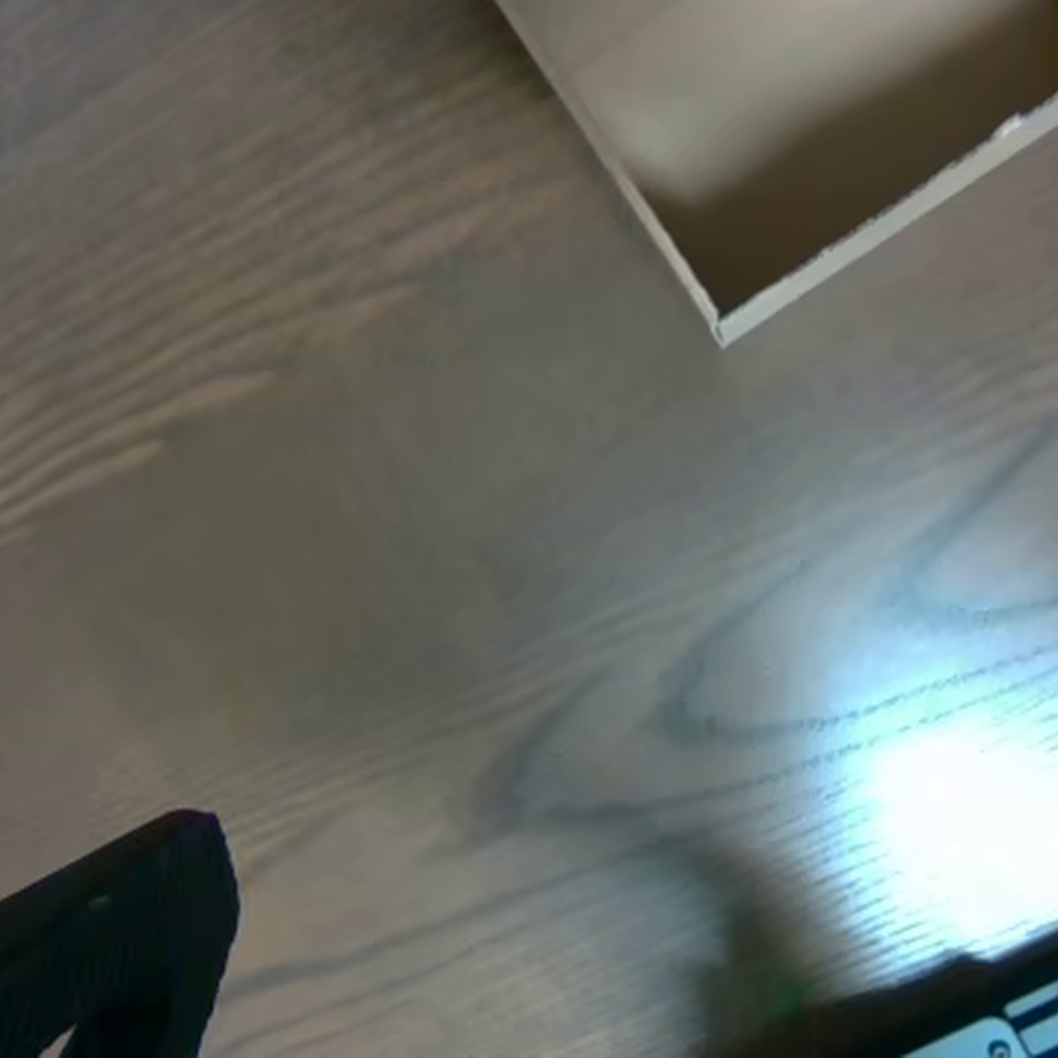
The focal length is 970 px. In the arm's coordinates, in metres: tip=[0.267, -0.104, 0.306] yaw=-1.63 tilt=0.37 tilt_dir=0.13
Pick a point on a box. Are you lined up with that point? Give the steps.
Box: pixel (792, 114)
Going straight down, the gripper lands at: (717, 539)
Offset right in the image ≈ 0.028 m
Offset up in the image ≈ 0.173 m
Image right, in the arm's axes = (cos(yaw), sin(yaw)) = (cos(-1.63), sin(-1.63)) = (-0.059, -0.998)
Image up, in the arm's axes = (-sin(yaw), cos(yaw)) = (0.998, -0.059)
Move = offset right × image right + offset up × image up = 0.028 × (-0.059, -0.998) + 0.173 × (0.998, -0.059) = (0.171, -0.038) m
Target = tip + move = (0.267, -0.104) + (0.171, -0.038) = (0.438, -0.142) m
Length of the move = √(0.171² + (-0.038)²) = 0.175 m
Lined up (within 0.02 m)? 0.175 ≥ 0.02, so no
